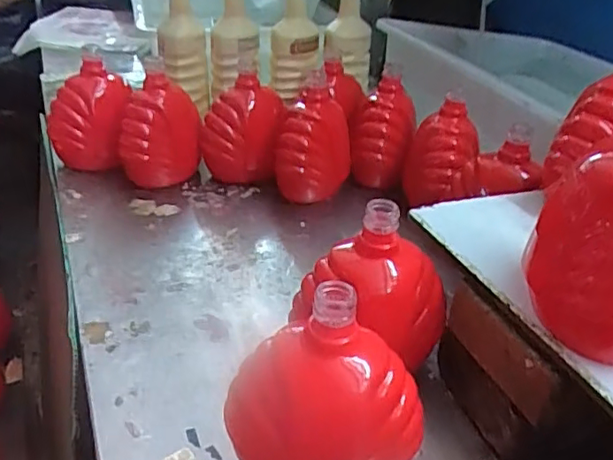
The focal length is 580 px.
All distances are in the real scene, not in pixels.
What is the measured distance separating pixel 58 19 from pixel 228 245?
800 millimetres

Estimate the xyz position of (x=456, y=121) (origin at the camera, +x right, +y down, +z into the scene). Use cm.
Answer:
(18.4, -13.3, 71.3)

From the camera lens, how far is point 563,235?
382 mm

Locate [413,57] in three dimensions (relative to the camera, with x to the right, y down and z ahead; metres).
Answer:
(0.128, -0.205, 0.693)

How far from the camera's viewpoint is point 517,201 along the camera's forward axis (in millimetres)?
572

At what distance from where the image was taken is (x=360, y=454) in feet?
1.26

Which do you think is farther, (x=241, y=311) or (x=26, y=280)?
(x=26, y=280)

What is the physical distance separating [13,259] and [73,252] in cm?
108.4

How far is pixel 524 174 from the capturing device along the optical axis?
644 millimetres

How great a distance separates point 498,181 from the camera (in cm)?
65.8

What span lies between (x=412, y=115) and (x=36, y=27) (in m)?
0.92

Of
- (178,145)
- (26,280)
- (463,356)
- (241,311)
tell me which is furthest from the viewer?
(26,280)

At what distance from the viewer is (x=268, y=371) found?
0.40 m

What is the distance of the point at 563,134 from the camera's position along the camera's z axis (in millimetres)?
523

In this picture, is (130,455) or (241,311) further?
(241,311)

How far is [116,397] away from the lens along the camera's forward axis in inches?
19.82

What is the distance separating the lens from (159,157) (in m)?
0.79

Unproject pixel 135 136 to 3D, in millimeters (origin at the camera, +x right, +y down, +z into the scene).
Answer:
(-228, -125, 777)

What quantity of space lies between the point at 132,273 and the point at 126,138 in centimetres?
22.0

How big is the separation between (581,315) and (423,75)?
16.90 inches

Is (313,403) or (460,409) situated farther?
(460,409)

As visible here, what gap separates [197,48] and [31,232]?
3.291ft

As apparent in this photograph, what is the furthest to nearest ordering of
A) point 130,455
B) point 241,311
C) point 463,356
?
point 241,311 → point 463,356 → point 130,455
